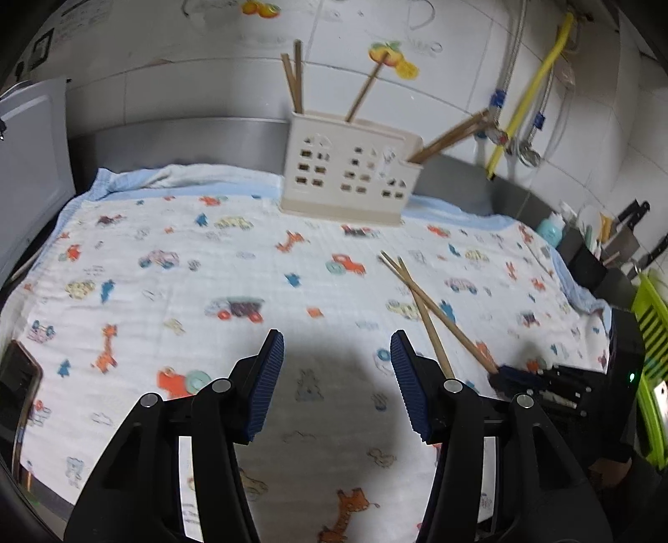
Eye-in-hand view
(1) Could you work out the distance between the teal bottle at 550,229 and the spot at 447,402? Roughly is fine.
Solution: Around 24 inches.
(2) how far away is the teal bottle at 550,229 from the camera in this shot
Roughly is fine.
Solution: Around 18 inches.
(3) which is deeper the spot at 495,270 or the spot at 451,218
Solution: The spot at 451,218.
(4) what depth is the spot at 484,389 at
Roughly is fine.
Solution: Around 8 inches.
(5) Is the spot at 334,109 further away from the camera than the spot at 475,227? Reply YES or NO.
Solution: NO.
